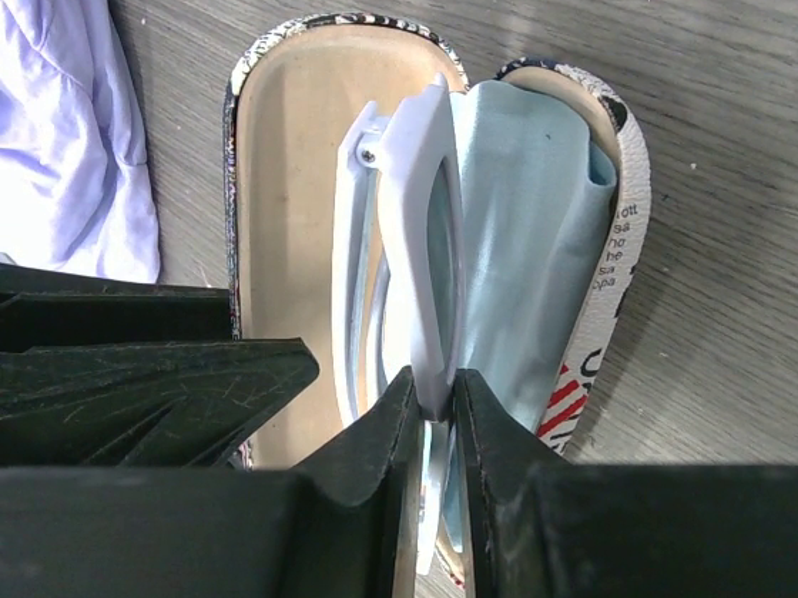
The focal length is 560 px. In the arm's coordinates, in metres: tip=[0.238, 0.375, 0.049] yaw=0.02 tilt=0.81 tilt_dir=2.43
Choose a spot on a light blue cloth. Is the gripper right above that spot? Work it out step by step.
Light blue cloth: at (539, 185)
Spot straight below the gripper: (513, 335)
Gap right in the picture ≈ 0.028 m
Gap up in the picture ≈ 0.053 m
Picture right, in the arm's axes = (cos(yaw), sin(yaw)) = (cos(0.02), sin(0.02)) = (1.000, 0.020)
Picture up, in the arm's axes = (-sin(yaw), cos(yaw)) = (-0.020, 1.000)
Move = gap right · picture right + gap up · picture up = 0.028 · (1.000, 0.020) + 0.053 · (-0.020, 1.000) = (0.027, 0.054) m
Goal = tip + move = (0.238, 0.375) + (0.027, 0.054) = (0.265, 0.429) m
Distance to move = √(0.027² + 0.054²) = 0.060 m
Lined up (within 0.02 m)? 0.060 ≥ 0.02, so no
